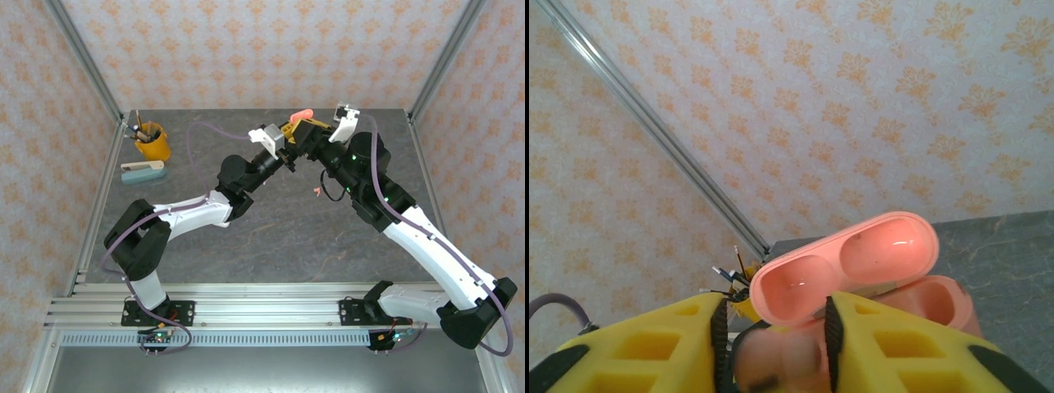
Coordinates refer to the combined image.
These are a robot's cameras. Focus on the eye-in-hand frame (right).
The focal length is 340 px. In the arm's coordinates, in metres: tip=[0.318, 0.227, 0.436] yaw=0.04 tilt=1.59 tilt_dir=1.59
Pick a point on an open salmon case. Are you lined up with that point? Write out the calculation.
Open salmon case: at (860, 265)
Going straight down, the gripper lands at: (817, 352)
Offset right in the image ≈ 0.023 m
Offset up in the image ≈ 0.017 m
Image right, in the arm's axes = (cos(yaw), sin(yaw)) = (cos(0.04), sin(0.04)) = (0.999, 0.040)
Image up, in the arm's axes = (-sin(yaw), cos(yaw)) = (-0.040, 0.999)
Move = offset right × image right + offset up × image up = 0.023 × (0.999, 0.040) + 0.017 × (-0.040, 0.999) = (0.022, 0.018) m
New position = tip + move = (0.318, 0.227) + (0.022, 0.018) = (0.340, 0.245) m
Distance to move = √(0.022² + 0.018²) = 0.028 m
Lined up (within 0.02 m)? 0.028 ≥ 0.02, so no
